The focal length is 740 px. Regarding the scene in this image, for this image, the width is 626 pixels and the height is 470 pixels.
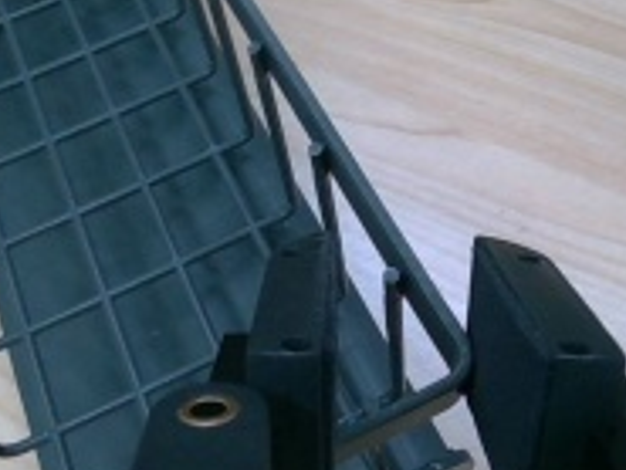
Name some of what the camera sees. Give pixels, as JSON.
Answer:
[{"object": "basket", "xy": [86, 207]}]

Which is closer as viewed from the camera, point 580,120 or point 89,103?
point 580,120

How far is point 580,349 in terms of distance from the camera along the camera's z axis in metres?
0.077

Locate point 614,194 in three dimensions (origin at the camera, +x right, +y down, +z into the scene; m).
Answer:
(0.094, -0.013, 0.227)

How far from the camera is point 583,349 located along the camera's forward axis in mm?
77

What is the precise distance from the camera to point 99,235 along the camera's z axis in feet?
0.812

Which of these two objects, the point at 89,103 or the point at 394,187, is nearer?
the point at 394,187

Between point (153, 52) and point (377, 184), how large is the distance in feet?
0.340

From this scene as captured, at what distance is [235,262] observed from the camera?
0.231 m

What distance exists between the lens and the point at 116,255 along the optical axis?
0.796 ft

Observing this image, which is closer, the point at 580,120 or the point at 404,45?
the point at 580,120

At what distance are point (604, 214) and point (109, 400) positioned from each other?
159 mm

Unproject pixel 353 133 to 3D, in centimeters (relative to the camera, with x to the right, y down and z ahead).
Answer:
(1.4, -3.4, 25.2)

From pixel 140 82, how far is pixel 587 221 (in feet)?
0.538

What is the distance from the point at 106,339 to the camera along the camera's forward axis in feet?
0.742

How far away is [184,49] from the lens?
27.6 centimetres

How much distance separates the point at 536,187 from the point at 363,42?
87mm

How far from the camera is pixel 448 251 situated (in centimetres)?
22.4
